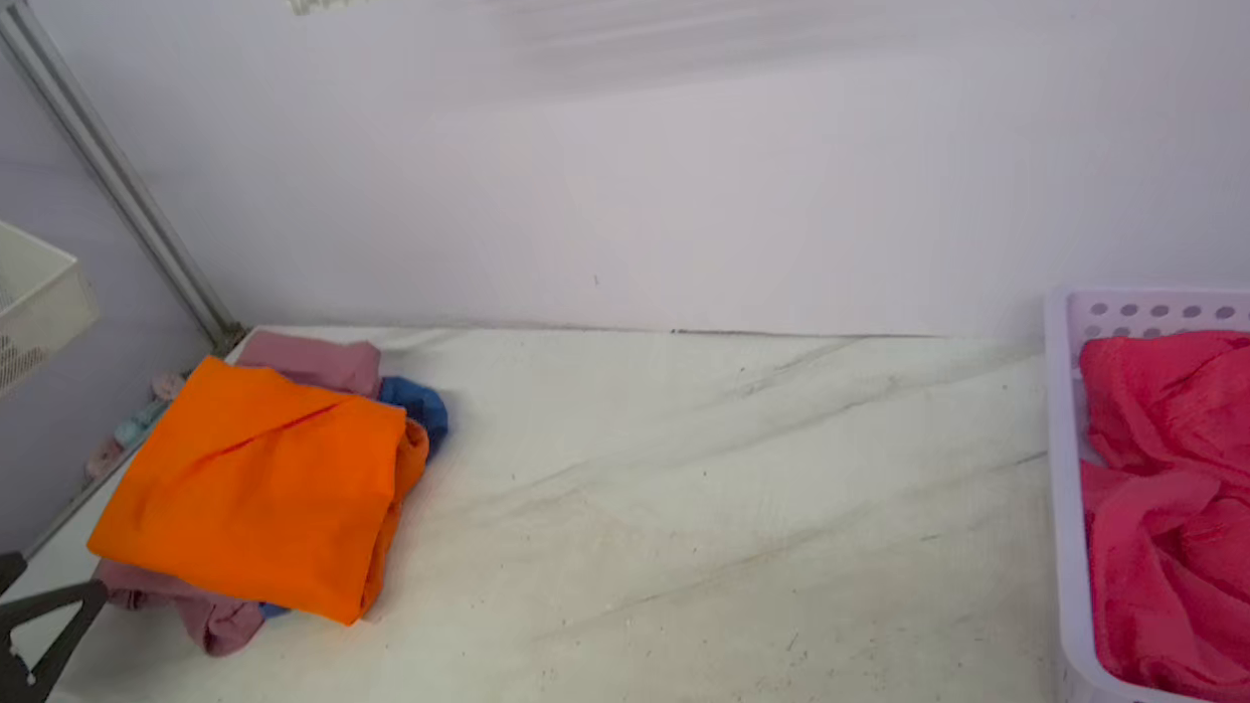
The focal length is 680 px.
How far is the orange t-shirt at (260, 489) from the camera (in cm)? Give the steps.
True size: about 15.7 cm
Edges: (229, 596), (292, 382)
Apparent size = sqrt((292 - 229)^2 + (596 - 382)^2) = 223 px
Depth = focal length * true size / apparent size = 680 * 15.7 / 223 = 47.9 cm
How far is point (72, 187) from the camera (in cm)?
71.0
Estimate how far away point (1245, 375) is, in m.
0.38
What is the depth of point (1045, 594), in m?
0.37
